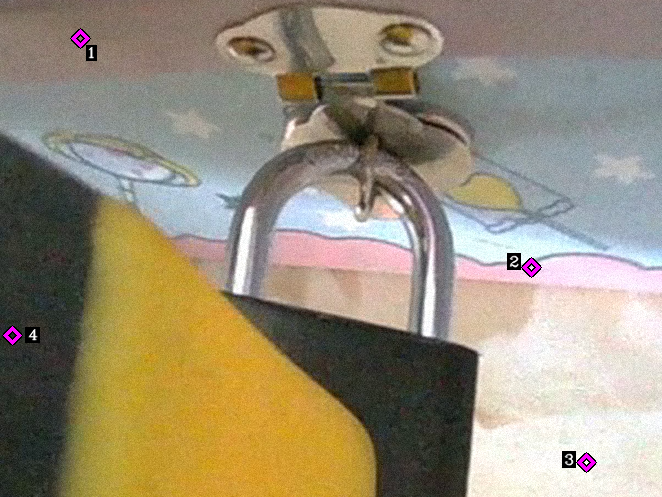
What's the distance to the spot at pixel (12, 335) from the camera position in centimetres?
approx. 4.8 centimetres
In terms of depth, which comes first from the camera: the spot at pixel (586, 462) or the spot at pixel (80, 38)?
the spot at pixel (80, 38)
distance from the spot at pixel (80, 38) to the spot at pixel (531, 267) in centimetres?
approx. 7.2 centimetres
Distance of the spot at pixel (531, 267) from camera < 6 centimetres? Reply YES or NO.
NO
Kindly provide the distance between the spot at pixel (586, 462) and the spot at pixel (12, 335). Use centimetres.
approx. 9.6 centimetres
